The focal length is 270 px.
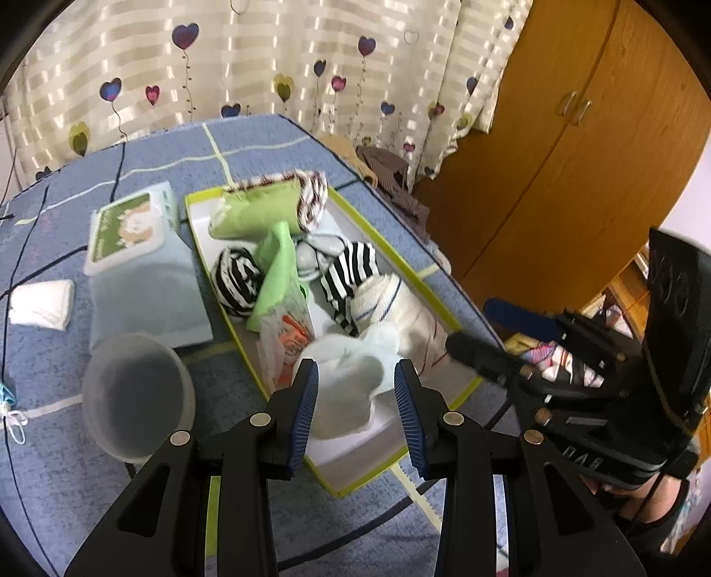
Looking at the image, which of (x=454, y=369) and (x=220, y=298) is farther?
(x=454, y=369)

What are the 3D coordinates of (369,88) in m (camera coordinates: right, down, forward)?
(0.046, -0.615, 0.629)

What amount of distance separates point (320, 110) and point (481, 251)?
0.74 metres

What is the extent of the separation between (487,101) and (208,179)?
0.88m

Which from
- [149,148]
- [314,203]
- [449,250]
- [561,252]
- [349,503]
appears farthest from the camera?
[449,250]

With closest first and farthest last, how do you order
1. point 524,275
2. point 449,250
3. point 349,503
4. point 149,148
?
1. point 349,503
2. point 149,148
3. point 524,275
4. point 449,250

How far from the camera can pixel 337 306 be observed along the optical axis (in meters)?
0.20

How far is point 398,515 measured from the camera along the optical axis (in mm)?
140

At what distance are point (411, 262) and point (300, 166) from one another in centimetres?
21.2

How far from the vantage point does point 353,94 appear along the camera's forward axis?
24.54 inches

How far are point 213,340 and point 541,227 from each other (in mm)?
921

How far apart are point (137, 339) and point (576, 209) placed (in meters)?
0.96

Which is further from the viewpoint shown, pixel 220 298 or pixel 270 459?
pixel 220 298

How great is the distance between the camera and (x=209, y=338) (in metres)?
0.15

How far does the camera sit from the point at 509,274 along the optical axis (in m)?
0.87

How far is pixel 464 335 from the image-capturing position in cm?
13.8

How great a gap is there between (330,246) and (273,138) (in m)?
0.32

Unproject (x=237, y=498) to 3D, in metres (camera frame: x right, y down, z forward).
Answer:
(-0.027, 0.046, 0.046)

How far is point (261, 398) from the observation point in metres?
0.17

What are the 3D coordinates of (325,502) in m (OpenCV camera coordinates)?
(-0.018, 0.132, 0.139)

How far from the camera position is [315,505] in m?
0.14

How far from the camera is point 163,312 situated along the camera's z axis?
0.14m

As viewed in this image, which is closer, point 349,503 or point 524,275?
point 349,503
